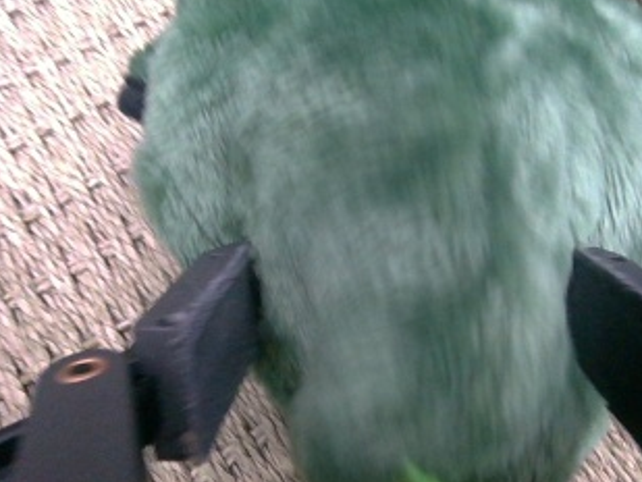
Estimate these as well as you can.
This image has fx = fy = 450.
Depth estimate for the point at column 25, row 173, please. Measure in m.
That's 0.167 metres.
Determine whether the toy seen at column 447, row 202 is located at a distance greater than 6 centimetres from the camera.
Yes.
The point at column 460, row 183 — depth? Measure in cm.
Its depth is about 8.6 centimetres.
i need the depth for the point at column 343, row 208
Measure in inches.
About 3.6 inches.
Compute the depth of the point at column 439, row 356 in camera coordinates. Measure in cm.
About 8.4 centimetres.
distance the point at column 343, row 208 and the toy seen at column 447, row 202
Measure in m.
They're about 0.021 metres apart.
